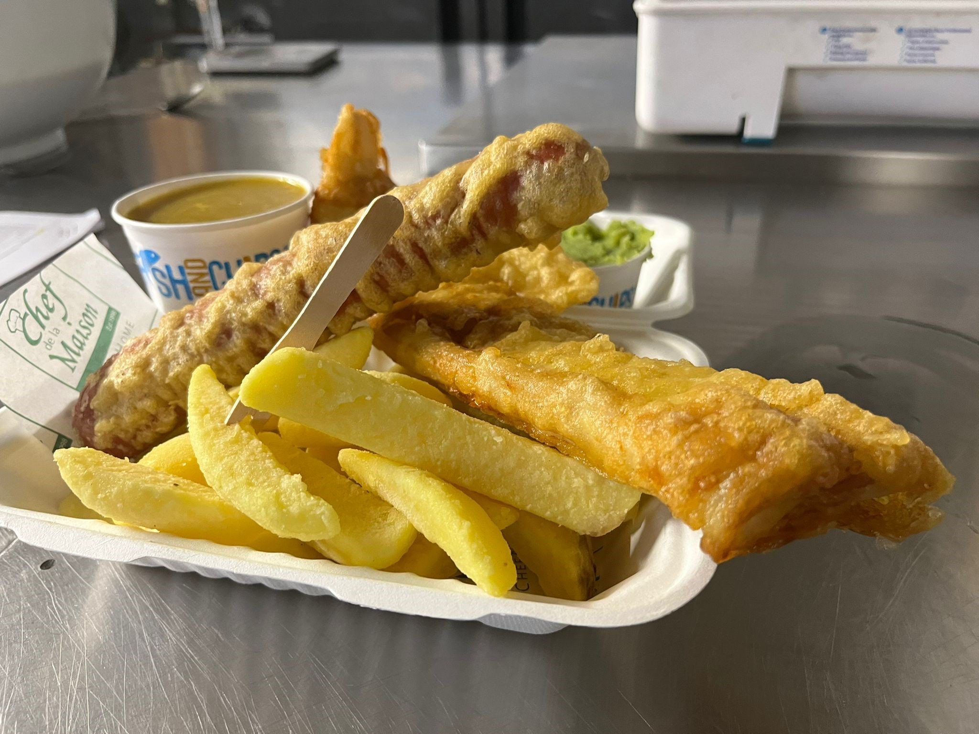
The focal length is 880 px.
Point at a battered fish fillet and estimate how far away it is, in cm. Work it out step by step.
Location: (675, 424)
Endpoints: (377, 318), (941, 514)
Size in the image = √((941 − 377)² + (514 − 318)²) = 597 px
True size ≈ 16.6 cm
Depth = focal length × true size ÷ size in the image = 880 × 16.6 ÷ 597 = 24.5 cm
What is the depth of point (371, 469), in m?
0.26
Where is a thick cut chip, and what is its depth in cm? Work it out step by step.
Location: (437, 439)
Endpoints: (255, 369), (625, 513)
Size in the image = √((625 − 255)² + (513 − 369)²) = 397 px
True size ≈ 11.4 cm
Depth = focal length × true size ÷ size in the image = 880 × 11.4 ÷ 397 = 25.3 cm
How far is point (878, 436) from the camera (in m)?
0.24
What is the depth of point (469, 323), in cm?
31.6
